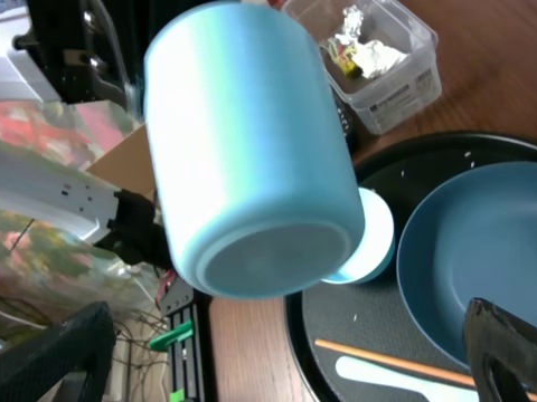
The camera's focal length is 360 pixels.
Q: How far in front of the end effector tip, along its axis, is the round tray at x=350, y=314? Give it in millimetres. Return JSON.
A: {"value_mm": 259}
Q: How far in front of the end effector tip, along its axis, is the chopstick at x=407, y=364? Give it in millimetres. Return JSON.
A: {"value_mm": 191}
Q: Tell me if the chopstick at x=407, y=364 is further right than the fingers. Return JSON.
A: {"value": true}
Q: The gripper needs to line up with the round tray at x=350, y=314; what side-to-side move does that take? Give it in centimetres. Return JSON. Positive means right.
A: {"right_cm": 7.1}
